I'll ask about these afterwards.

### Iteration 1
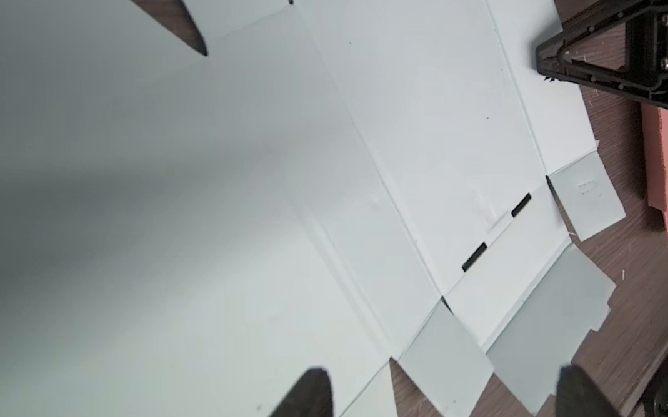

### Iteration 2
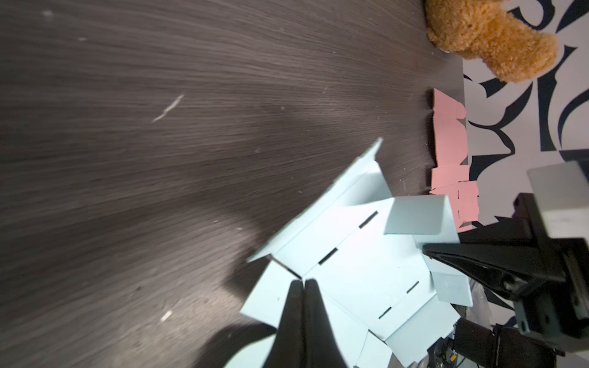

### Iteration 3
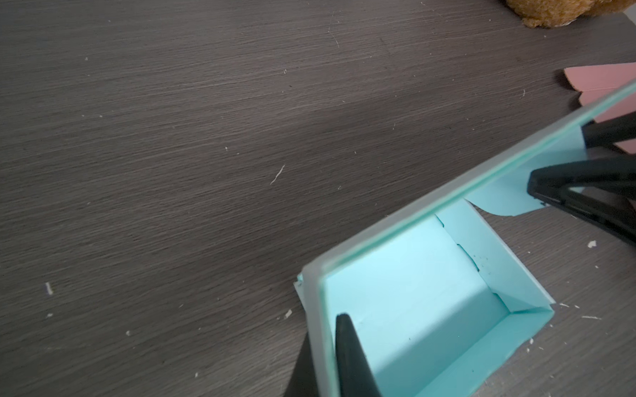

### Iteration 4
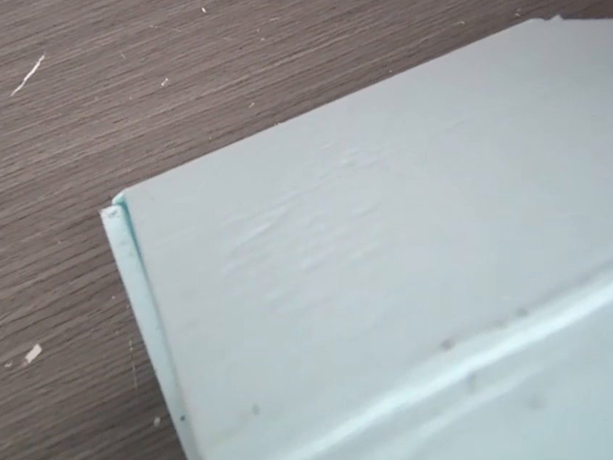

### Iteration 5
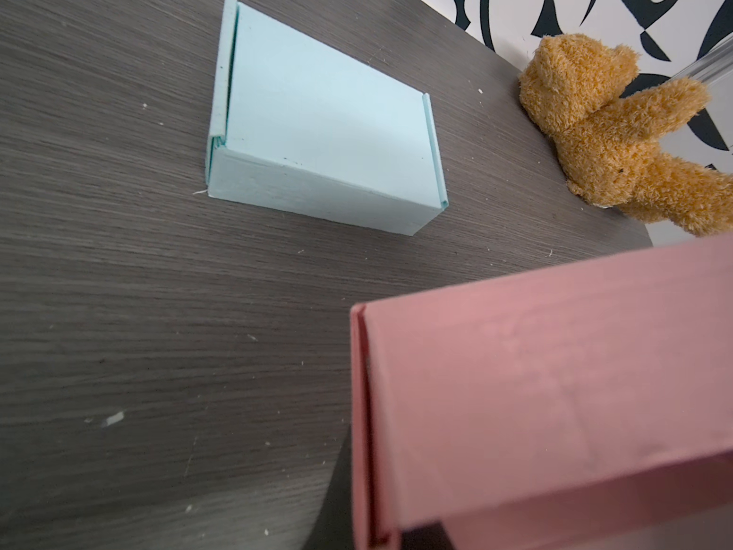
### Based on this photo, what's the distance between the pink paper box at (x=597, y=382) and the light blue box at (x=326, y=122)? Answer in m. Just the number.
0.183

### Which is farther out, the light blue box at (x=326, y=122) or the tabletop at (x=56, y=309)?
light blue box

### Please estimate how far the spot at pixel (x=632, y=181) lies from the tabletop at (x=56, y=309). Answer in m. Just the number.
0.531

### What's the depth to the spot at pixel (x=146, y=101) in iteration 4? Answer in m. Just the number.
0.194

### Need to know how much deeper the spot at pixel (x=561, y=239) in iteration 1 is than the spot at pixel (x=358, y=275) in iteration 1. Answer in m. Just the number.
0.073

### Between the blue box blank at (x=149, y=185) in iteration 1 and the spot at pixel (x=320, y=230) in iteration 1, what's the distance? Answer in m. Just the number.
0.061

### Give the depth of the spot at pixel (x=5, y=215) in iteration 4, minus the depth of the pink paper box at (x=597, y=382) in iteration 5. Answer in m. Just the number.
0.111

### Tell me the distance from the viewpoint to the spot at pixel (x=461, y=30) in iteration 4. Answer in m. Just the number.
0.224

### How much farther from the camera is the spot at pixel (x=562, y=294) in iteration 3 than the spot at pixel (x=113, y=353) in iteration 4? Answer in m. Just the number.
0.068

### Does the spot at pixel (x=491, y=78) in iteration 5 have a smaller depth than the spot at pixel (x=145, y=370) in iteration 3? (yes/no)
No.

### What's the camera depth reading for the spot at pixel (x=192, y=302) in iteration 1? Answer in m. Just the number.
0.163

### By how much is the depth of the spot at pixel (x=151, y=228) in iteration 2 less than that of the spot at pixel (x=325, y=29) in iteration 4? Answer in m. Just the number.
0.100

